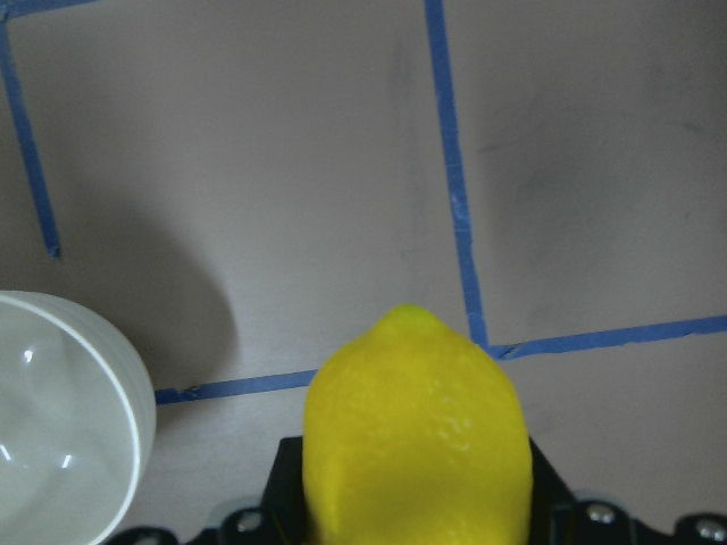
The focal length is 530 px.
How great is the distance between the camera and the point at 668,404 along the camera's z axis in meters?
0.316

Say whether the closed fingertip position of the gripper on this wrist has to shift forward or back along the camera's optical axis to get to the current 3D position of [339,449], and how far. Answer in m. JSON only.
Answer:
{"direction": "back", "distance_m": 0.033}

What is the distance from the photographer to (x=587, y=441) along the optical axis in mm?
323

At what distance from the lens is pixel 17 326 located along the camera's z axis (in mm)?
328

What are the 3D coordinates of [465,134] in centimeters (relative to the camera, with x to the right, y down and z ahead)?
(5.5, -7.7, 29.0)

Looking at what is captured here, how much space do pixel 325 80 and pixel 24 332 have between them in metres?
0.242

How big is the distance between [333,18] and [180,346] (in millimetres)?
210

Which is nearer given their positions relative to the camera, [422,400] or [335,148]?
[422,400]

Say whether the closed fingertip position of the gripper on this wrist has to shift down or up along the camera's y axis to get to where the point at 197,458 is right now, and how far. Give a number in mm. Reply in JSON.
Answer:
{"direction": "down", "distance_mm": 61}

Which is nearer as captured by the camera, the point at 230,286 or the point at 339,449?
the point at 339,449

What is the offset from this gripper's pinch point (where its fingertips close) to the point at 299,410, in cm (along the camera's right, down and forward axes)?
(-5.3, 2.7, 16.8)

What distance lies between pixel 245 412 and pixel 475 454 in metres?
0.235

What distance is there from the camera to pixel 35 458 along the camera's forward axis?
0.340 metres

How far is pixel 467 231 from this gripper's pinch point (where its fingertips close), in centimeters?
16.9

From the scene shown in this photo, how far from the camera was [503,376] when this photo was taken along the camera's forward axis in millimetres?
146

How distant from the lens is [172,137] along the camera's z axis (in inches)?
11.74

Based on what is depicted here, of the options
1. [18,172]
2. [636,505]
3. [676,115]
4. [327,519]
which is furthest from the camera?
[636,505]

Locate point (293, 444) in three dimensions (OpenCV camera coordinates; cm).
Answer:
(-2.0, 4.8, 15.0)

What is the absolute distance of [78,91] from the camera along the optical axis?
0.295 metres

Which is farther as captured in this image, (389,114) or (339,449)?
(389,114)

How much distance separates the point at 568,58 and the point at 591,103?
2.7cm

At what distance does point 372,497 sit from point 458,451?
0.073 ft

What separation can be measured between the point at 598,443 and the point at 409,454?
250mm

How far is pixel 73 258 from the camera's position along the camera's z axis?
316mm

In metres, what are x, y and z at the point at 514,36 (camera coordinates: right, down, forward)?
(0.079, -0.125, 0.278)

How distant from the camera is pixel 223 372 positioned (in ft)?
1.069

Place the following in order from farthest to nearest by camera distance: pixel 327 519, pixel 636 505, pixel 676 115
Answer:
pixel 636 505 > pixel 676 115 > pixel 327 519
